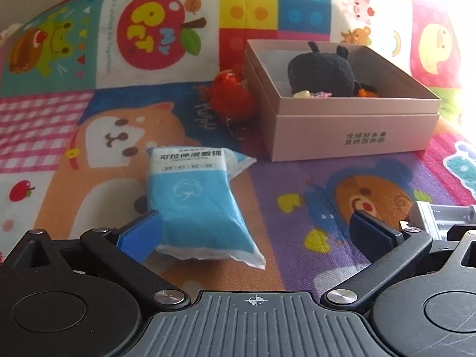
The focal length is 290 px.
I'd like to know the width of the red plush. About 44 millimetres
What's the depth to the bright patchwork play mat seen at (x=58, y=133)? About 304 millimetres
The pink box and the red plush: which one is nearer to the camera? The pink box
